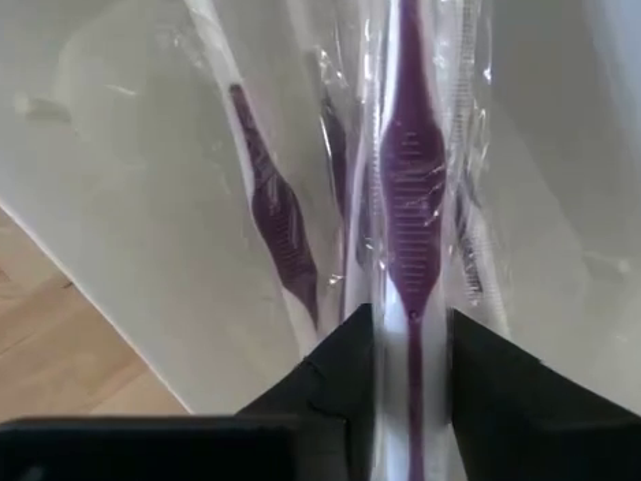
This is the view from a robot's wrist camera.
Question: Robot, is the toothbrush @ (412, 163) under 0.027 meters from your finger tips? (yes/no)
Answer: no

